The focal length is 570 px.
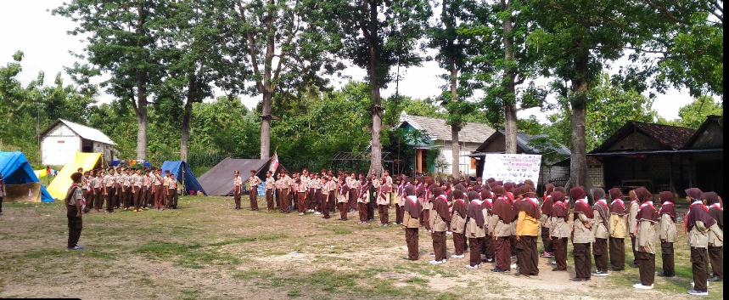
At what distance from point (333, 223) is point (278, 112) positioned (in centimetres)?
2258

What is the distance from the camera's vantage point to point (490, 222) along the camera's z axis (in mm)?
11805

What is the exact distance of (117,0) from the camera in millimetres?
40000

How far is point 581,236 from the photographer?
10.8 m

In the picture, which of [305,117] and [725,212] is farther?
[305,117]

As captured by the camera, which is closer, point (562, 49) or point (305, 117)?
point (562, 49)

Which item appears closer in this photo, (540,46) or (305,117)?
(540,46)

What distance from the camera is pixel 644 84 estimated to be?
80.0 ft

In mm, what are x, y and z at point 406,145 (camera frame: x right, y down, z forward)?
(2991, -299, 40094)

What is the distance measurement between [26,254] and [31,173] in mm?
15521

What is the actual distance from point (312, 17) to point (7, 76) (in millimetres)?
28202

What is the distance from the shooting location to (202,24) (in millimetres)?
35281

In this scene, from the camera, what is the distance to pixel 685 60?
52.2ft

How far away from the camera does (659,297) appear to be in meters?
9.40

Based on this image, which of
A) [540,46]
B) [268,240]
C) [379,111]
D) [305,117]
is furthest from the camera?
[305,117]

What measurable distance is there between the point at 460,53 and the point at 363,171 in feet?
35.9

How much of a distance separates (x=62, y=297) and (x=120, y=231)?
838 cm

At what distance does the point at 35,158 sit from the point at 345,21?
2887 cm

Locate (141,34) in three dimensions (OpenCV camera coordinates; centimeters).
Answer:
(-1590, -822, 4053)

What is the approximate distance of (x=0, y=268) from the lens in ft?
35.1

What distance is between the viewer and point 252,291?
944 centimetres

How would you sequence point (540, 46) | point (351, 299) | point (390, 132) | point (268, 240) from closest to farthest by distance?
point (351, 299)
point (268, 240)
point (540, 46)
point (390, 132)

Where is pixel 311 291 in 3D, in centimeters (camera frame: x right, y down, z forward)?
(-89, 235, 947)
